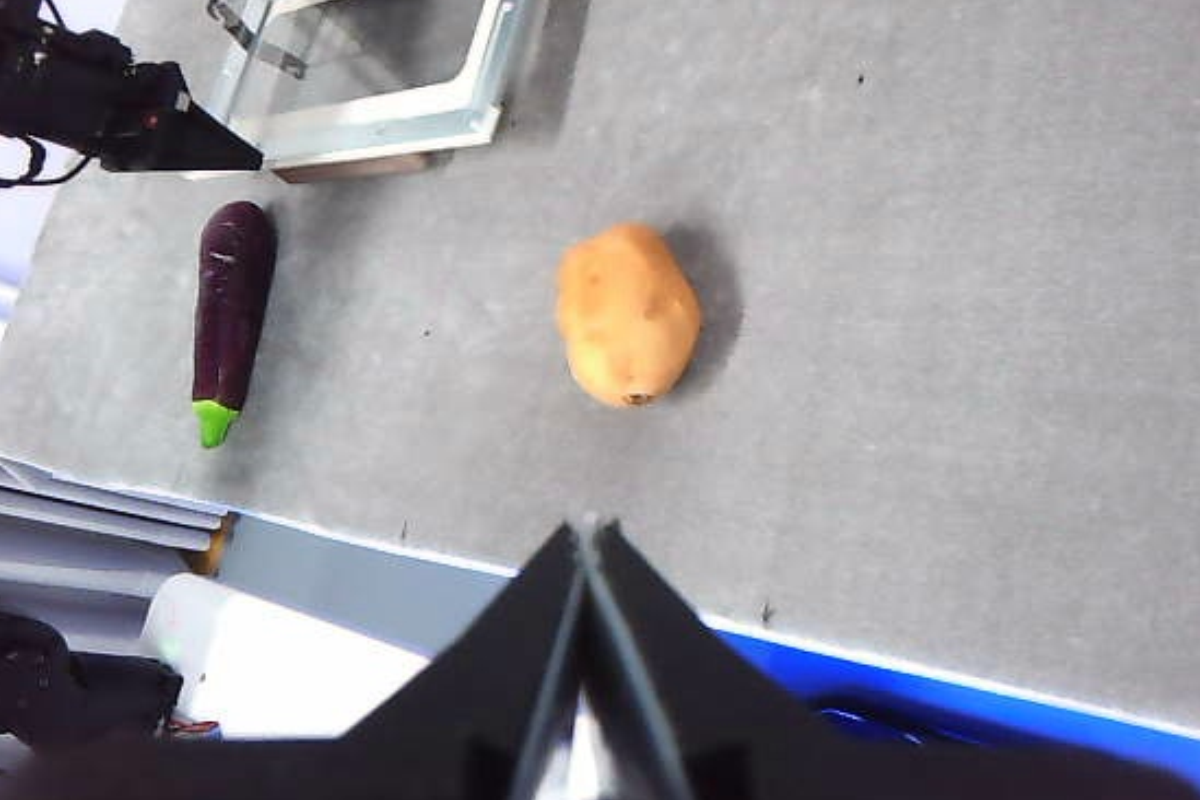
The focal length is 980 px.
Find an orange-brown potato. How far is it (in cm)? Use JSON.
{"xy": [628, 304], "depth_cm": 43.3}
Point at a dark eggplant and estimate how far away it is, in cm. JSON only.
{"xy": [234, 248], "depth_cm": 66.0}
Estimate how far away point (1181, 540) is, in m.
0.340
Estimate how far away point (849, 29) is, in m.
0.478
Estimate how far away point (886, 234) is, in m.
0.435
